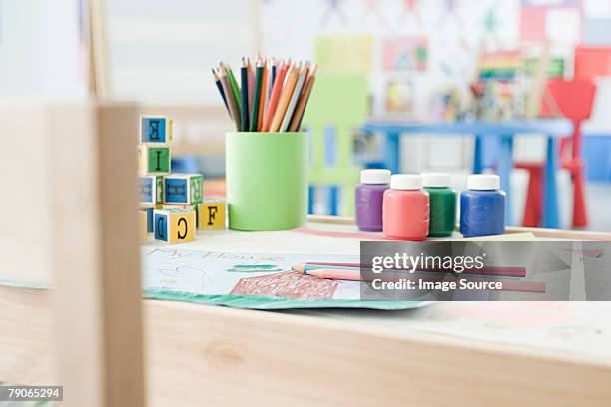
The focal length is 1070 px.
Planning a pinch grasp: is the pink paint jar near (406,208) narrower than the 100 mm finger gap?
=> yep
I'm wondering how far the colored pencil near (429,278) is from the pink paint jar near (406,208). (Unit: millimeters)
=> 140 mm
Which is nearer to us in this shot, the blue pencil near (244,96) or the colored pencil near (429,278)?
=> the colored pencil
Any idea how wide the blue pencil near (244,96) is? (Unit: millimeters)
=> 7 mm
